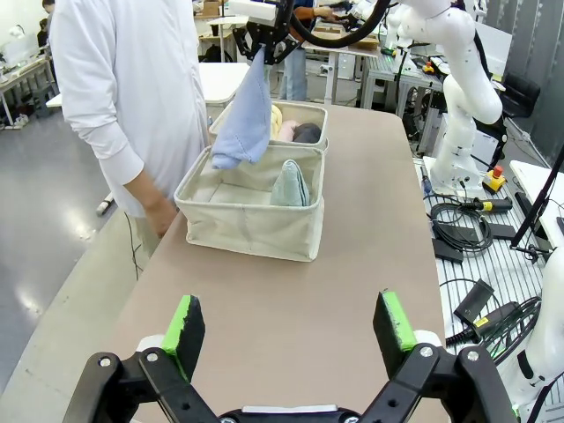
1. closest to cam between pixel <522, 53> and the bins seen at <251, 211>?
I'd say the bins seen at <251, 211>.
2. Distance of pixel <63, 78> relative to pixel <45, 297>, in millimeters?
About 1567 mm apart.
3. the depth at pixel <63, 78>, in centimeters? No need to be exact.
It's 50 cm away.
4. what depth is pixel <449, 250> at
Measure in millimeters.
833 mm or so.
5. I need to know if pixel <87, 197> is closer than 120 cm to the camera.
No
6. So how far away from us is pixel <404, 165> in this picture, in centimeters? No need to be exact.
I'd say 91 cm.
